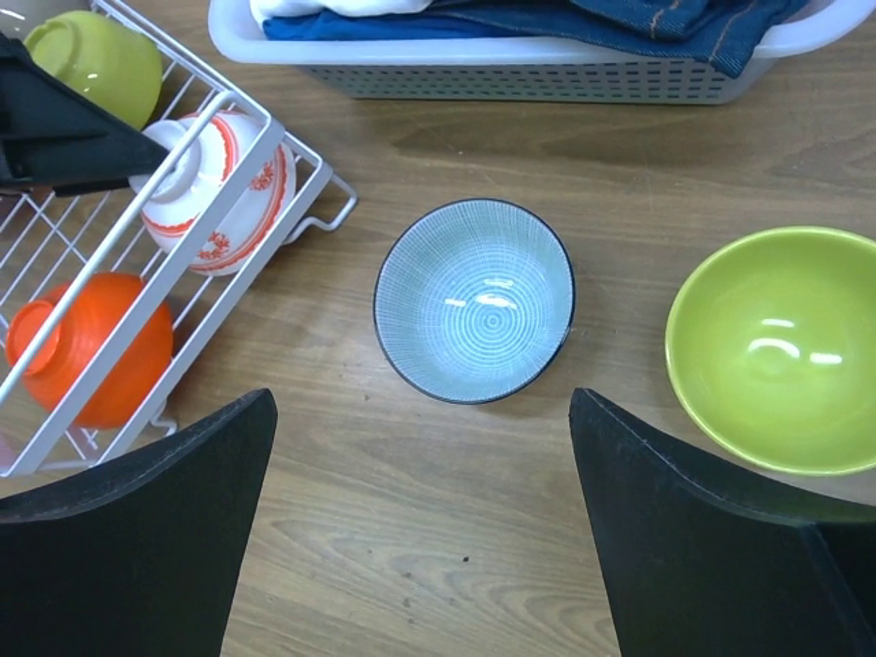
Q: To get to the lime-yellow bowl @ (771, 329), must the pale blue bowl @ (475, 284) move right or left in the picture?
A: Right
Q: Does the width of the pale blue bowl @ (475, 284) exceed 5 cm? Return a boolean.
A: True
